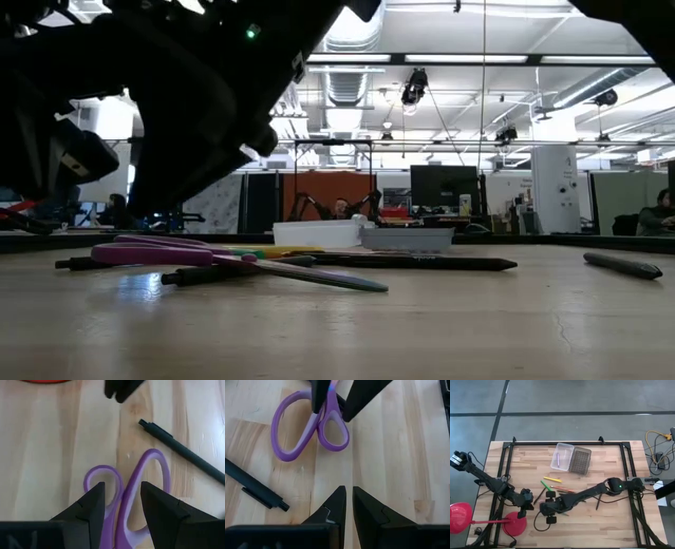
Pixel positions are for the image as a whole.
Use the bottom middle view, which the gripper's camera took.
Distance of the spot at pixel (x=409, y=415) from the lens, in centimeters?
About 24.5 centimeters.
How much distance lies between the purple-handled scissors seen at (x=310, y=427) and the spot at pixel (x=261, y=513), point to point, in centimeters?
About 9.0 centimeters.
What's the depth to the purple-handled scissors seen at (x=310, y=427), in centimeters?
About 14.5 centimeters.
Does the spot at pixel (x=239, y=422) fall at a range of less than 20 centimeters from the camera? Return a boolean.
True
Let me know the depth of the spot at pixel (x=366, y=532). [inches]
About 2.8 inches.
